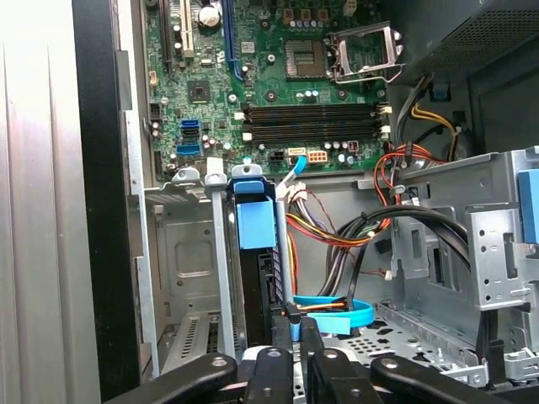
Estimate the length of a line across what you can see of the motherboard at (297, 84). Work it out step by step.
True size: about 24.2 cm
Edge pixels: (149, 91), (383, 80)
Size in the image = sqrt((383 - 149)^2 + (91 - 80)^2) = 234 px
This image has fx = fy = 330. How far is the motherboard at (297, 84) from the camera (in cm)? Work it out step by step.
Depth = focal length * true size / size in the image = 330 * 24.2 / 234 = 34.1 cm
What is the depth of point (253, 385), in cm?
9.2
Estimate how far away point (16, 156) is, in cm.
32.1
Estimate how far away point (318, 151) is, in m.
0.334
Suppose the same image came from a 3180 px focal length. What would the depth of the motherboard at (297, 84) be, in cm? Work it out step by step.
Depth = focal length * true size / size in the image = 3180 * 24.2 / 234 = 328.9 cm
